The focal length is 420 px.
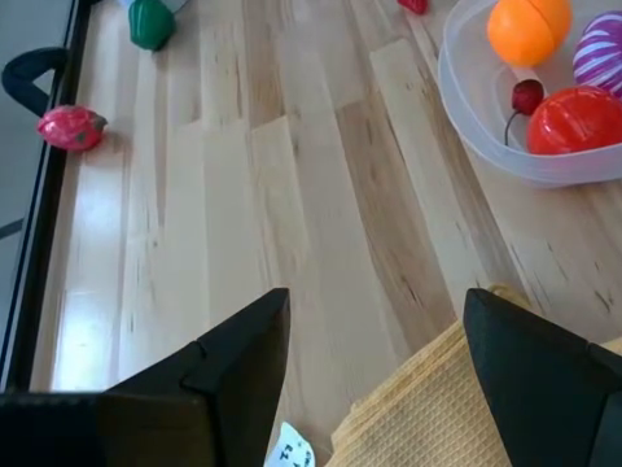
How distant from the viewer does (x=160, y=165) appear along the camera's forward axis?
0.443m

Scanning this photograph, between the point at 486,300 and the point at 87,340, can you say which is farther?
the point at 87,340

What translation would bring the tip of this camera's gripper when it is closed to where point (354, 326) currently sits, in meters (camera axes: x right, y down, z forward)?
(0.010, 0.043, 0.178)

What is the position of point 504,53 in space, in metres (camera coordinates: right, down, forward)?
(0.139, -0.129, 0.288)

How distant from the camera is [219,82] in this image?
46.2cm

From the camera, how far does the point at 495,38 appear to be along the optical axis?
287 mm

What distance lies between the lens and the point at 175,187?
418 mm

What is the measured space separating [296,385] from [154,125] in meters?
0.334

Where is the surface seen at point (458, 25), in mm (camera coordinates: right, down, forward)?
(129, -182, 356)

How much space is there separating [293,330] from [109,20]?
22.47 inches

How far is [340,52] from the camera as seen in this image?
15.97 inches

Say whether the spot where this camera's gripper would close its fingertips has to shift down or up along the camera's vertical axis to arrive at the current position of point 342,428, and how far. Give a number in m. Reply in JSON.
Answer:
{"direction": "down", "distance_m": 0.091}

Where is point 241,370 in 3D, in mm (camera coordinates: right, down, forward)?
(-11, 23, 70)

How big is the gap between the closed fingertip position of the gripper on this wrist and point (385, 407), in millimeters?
138

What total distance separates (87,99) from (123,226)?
23.3 cm

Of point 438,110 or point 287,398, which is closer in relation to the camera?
point 287,398

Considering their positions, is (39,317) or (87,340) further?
(39,317)

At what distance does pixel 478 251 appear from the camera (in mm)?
271

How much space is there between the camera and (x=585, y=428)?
0.194 feet

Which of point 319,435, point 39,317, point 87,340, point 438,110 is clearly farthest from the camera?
point 39,317

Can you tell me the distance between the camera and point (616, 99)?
0.743 ft

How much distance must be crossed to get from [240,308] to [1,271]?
209.5 cm

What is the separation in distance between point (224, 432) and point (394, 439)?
182 mm

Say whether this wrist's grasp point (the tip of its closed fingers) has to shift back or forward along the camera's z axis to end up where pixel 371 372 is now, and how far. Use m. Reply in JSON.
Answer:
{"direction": "forward", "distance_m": 0.160}

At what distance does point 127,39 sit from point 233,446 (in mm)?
635

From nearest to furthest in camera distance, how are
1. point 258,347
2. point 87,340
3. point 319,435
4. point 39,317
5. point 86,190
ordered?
point 258,347, point 319,435, point 87,340, point 39,317, point 86,190

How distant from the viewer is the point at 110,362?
0.359 meters
